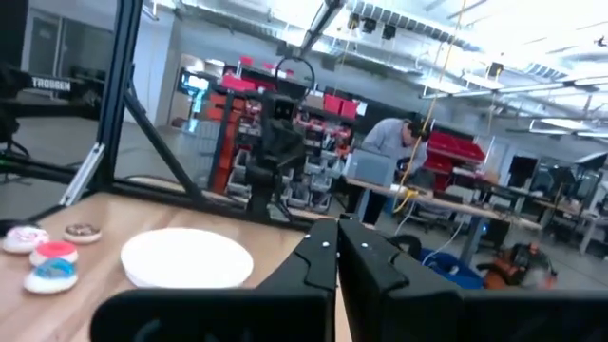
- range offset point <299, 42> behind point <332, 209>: 1.69 meters
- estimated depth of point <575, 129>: 4.44 meters
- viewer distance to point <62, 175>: 0.68 meters
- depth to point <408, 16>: 3.66 meters
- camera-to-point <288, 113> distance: 0.63 meters
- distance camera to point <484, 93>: 4.50 meters
